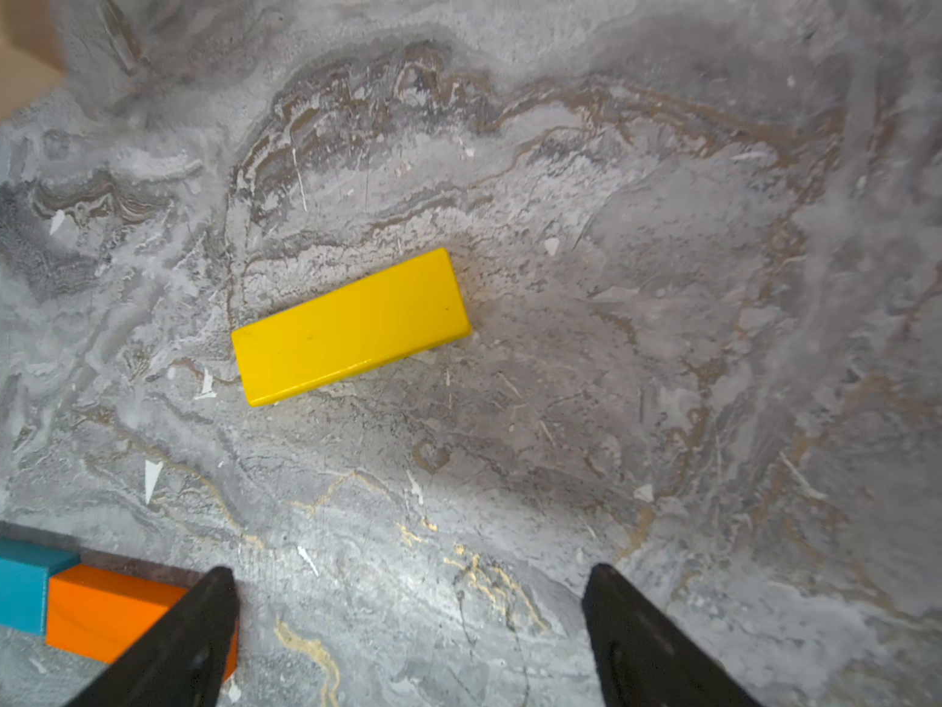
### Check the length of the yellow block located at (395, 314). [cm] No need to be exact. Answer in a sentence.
The overall length of the yellow block located at (395, 314) works out to 9cm.

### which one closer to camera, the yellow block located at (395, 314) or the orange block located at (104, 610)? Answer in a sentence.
Comparing the yellow block located at (395, 314) with the orange block located at (104, 610), the nearer to the camera is the yellow block.

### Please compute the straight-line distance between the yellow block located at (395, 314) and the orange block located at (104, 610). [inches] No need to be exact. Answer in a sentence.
From the yellow block located at (395, 314) to the orange block located at (104, 610) it is 7in.

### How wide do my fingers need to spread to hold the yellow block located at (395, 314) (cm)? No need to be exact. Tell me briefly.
For the yellow block located at (395, 314), the width is 3cm.

